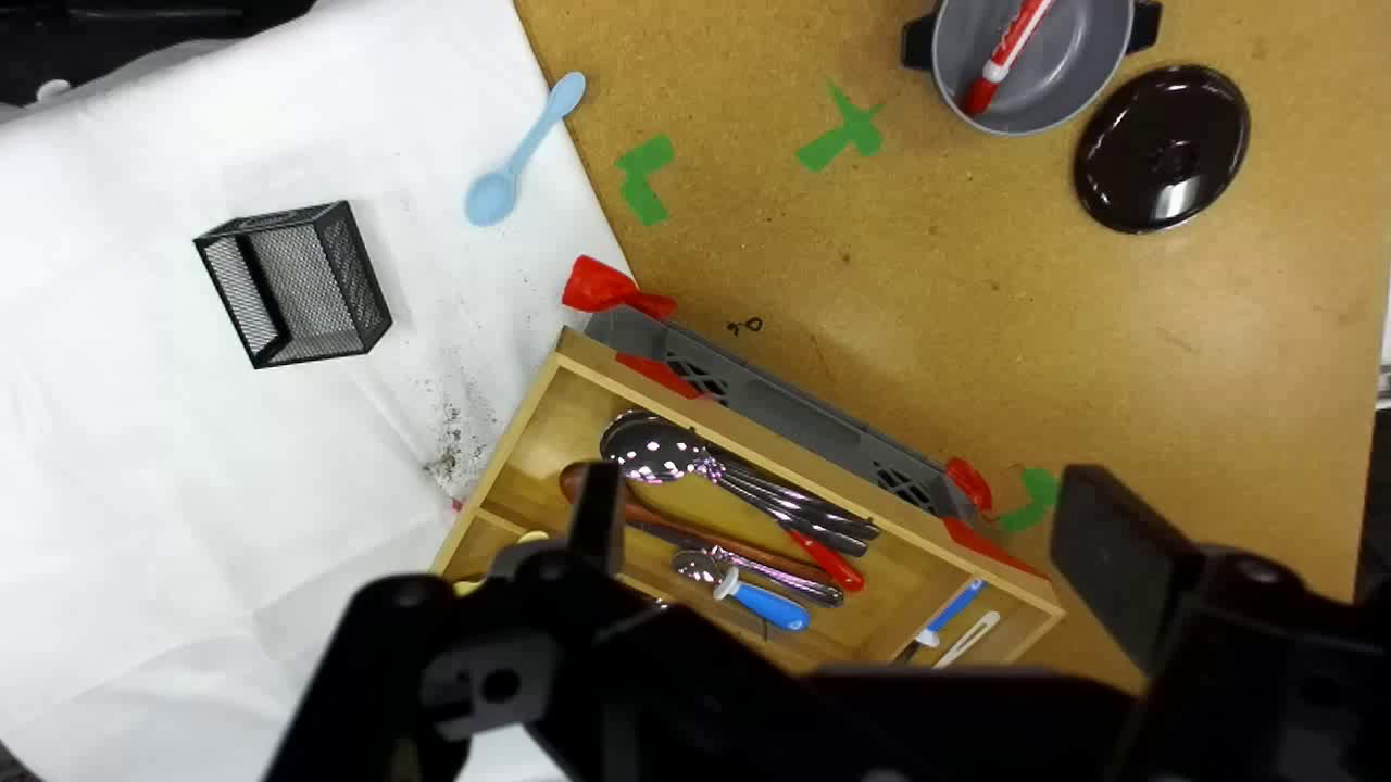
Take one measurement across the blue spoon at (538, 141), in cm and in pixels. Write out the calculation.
Actual span ≈ 14.6 cm
Opposite edges: (470, 223), (585, 86)
Span in the image = √((585 − 470)² + (223 − 86)²) = 179 px
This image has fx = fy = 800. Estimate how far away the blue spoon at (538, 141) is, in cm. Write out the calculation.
Distance = focal length × actual span ÷ span in the image = 800 × 14.6 ÷ 179 = 65.3 cm
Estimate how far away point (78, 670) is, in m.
0.907
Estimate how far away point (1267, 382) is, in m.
0.691
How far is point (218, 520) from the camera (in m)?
0.803
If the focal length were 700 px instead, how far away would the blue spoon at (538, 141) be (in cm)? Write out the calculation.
Distance = focal length × actual span ÷ span in the image = 700 × 14.6 ÷ 179 = 57.1 cm
